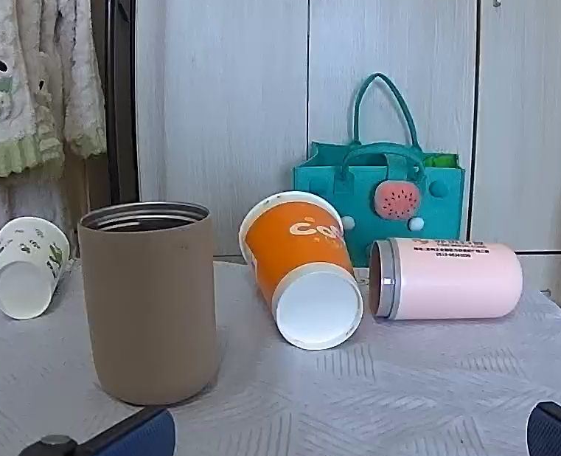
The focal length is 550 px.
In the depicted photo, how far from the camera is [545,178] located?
3.706ft

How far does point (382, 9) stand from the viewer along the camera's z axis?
104.5 centimetres

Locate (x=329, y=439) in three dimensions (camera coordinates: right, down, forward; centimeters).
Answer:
(2.4, 10.8, 26.6)

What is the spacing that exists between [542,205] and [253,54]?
0.716 metres

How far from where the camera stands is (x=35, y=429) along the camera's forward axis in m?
0.270

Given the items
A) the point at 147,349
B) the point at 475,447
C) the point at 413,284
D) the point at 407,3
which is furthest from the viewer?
the point at 407,3

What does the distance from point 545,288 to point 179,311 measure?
3.770 ft

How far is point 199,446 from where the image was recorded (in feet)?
0.855

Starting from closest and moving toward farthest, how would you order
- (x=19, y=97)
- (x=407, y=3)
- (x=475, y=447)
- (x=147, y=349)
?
(x=475, y=447) < (x=147, y=349) < (x=19, y=97) < (x=407, y=3)

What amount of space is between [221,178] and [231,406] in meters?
0.866

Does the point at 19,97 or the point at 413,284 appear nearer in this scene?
the point at 413,284

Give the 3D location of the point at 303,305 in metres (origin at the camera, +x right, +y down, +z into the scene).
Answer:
(0.015, 0.051, 0.356)

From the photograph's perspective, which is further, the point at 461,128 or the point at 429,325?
the point at 461,128

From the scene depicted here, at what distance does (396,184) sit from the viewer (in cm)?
90.5

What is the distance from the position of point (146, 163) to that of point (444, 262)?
33.70 inches

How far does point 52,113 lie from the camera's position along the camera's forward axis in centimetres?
99.0

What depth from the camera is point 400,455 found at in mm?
250

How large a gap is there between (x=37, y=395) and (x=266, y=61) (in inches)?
35.15

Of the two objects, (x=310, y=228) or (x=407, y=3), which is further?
(x=407, y=3)

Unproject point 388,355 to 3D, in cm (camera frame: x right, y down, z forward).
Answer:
(7.1, 8.4, 35.3)

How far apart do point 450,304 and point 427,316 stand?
0.020m

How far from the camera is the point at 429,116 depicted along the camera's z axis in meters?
1.099

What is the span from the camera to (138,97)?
1.091 m
